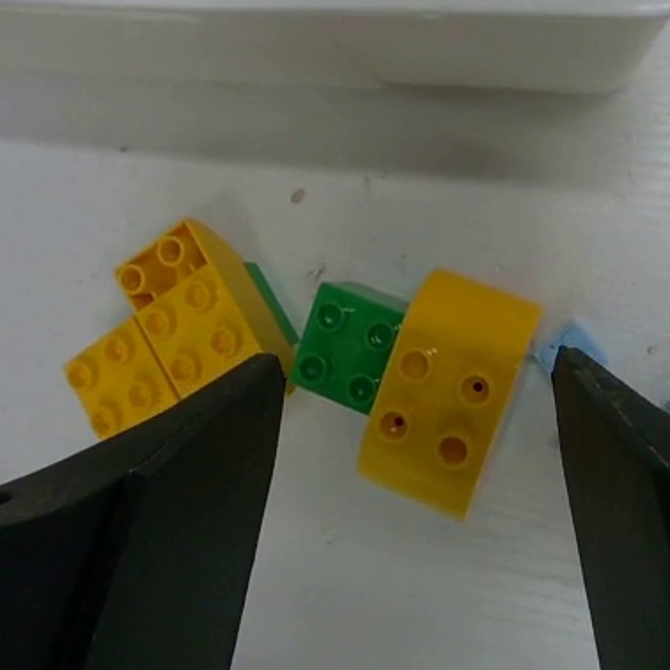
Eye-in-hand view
- Would a rightward swipe starting at the yellow lego located at (467,332), as seen by the camera, head toward the yellow brick located at (202,314)? Return JSON.
- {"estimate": "no"}
- If someone looks at a mirrored copy of this photo, which side, right or left, should they search for the yellow lego located at (467,332)? Return JSON.
- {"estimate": "left"}
- Of the gripper's left or right sides in the wrist camera view, which one has the yellow brick located at (202,314)? Return JSON.
- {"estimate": "left"}
